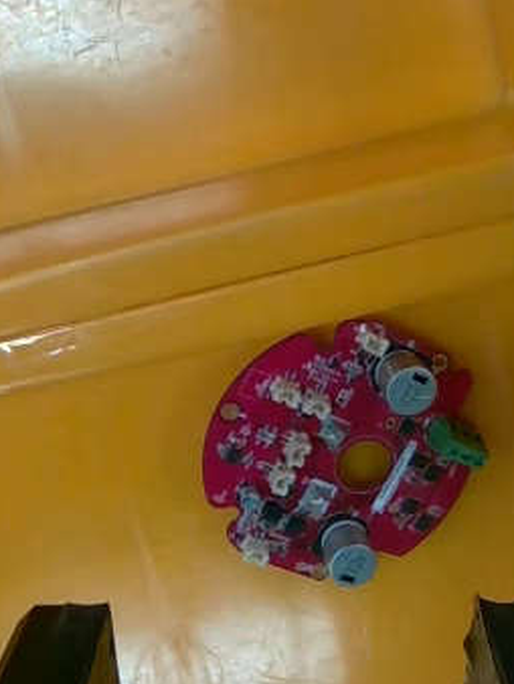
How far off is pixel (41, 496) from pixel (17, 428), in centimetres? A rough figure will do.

Roughly 3 centimetres in a straight line.

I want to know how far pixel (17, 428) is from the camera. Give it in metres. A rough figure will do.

Depth: 0.28 metres.

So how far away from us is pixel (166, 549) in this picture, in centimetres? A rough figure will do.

Pixel (166, 549) sits about 29 centimetres away.

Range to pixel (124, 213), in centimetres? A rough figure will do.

Depth: 24 centimetres.

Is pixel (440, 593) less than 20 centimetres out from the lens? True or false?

false

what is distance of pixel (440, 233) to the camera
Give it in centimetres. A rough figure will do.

Looks like 19 centimetres.

